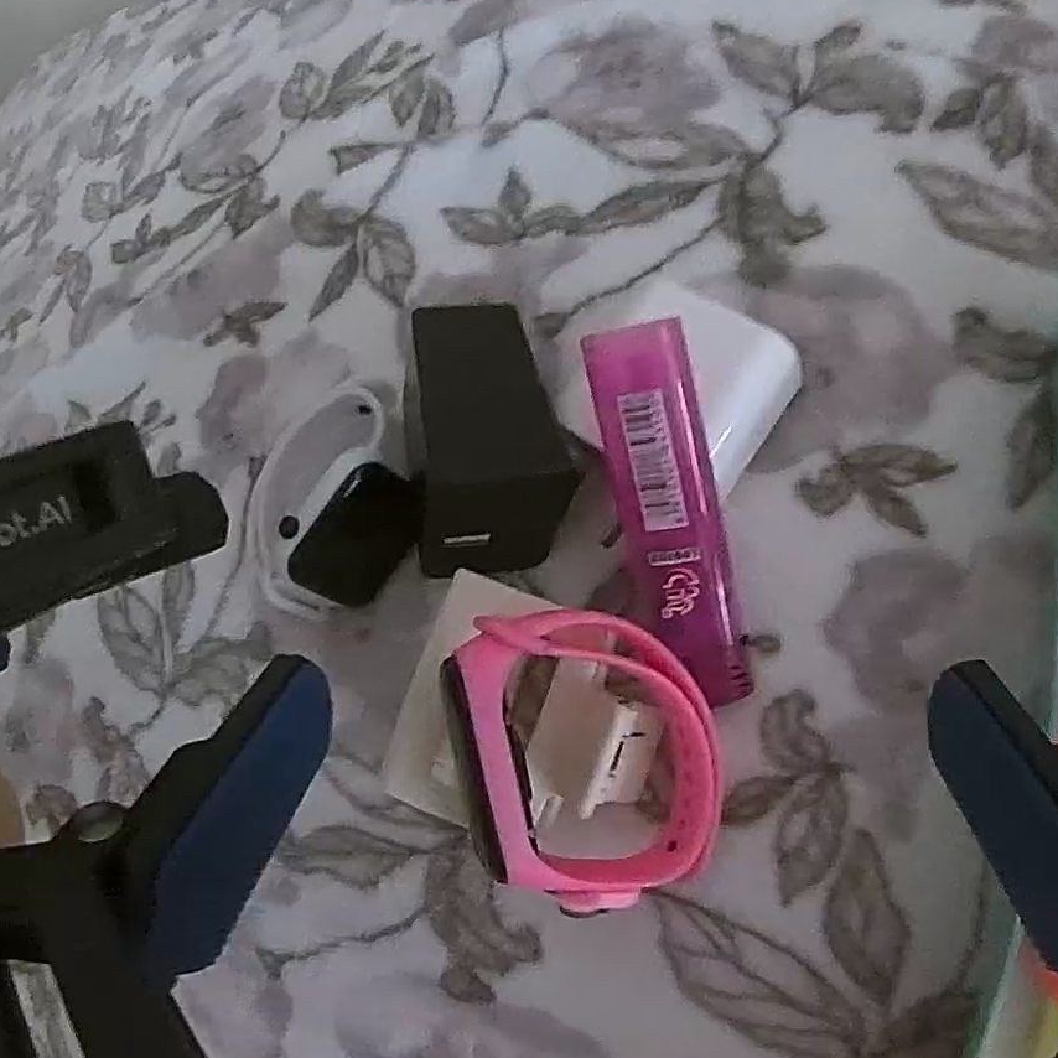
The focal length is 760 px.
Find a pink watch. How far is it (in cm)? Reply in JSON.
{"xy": [475, 674], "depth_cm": 12.5}
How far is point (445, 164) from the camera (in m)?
0.239
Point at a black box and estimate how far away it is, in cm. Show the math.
Position in the image: (488, 445)
Edges: (408, 445), (561, 429)
Span in the image = √((561 − 408)² + (445 − 429)²) = 154 px
True span ≈ 3.3 cm
Distance = focal length × true span ÷ span in the image = 760 × 3.3 ÷ 154 = 16.3 cm
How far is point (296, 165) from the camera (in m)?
0.282
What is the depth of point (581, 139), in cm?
23.2
